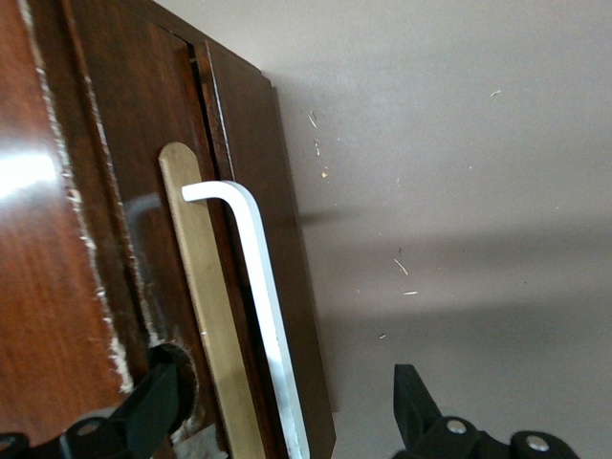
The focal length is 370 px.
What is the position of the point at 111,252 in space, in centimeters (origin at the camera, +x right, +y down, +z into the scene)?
(-7.1, 0.7, 13.2)

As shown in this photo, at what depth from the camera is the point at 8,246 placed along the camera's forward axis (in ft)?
0.44

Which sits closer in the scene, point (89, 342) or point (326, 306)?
point (89, 342)

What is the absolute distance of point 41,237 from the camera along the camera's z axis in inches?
5.07

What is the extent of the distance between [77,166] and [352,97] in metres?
0.22

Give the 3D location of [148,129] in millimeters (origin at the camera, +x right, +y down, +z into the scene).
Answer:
(-68, -44, 155)

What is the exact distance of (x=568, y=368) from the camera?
0.29 meters

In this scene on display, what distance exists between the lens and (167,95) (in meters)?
0.17

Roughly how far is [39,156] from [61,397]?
91mm

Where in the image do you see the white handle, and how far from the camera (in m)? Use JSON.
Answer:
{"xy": [259, 287], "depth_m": 0.171}

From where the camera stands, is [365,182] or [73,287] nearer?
[73,287]

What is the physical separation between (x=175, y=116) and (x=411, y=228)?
0.659 ft

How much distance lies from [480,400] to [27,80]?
1.196 ft

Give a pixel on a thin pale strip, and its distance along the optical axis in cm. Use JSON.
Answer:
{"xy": [202, 316], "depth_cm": 17.0}

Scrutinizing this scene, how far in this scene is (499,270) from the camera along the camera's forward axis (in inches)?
11.50

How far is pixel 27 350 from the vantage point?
5.55 inches

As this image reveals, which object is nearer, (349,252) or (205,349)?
(205,349)

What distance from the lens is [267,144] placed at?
0.893ft

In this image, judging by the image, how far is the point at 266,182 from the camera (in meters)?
0.26
